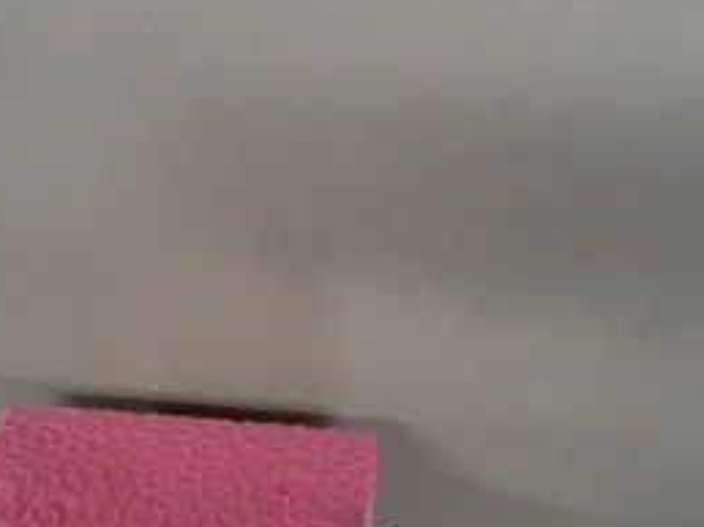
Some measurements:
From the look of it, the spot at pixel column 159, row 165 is 168 mm from the camera.
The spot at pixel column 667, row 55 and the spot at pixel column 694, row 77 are 5 mm apart.
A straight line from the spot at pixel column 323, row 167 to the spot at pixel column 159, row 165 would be 26 mm long.
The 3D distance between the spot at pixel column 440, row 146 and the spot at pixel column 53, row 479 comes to 77 mm.
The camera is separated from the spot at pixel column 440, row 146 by 167 mm.
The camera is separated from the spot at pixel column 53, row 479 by 152 mm.
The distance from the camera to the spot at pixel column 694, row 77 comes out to 164 mm.
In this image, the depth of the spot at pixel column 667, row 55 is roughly 163 mm.
